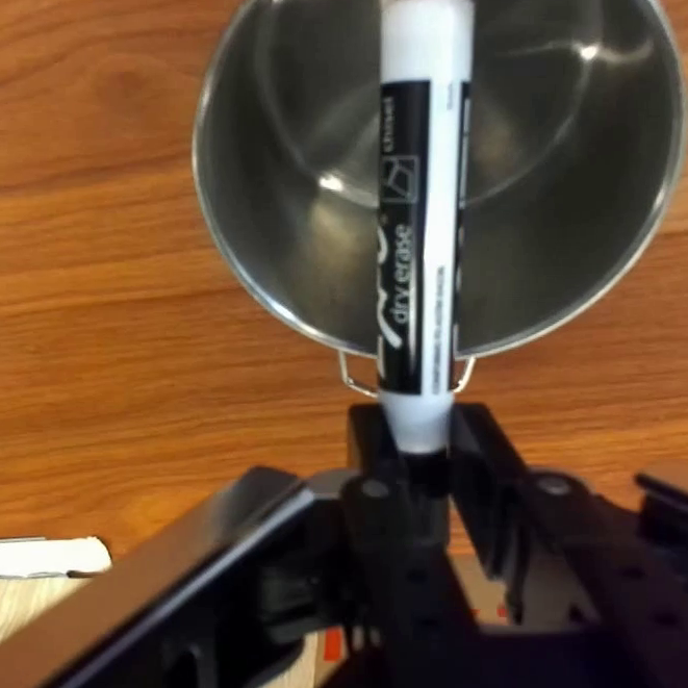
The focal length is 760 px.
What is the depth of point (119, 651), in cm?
8.9
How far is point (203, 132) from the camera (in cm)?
16.3
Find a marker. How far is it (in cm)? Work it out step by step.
Position in the image: (409, 244)
Edges: (378, 221), (459, 226)
Span in pixels = sqrt((459 - 378)**2 + (226 - 221)**2) = 81 px
Real span ~ 1.5 cm
Depth = focal length * real span / span in pixels = 760 * 1.5 / 81 = 14.1 cm
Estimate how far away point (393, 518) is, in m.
0.12
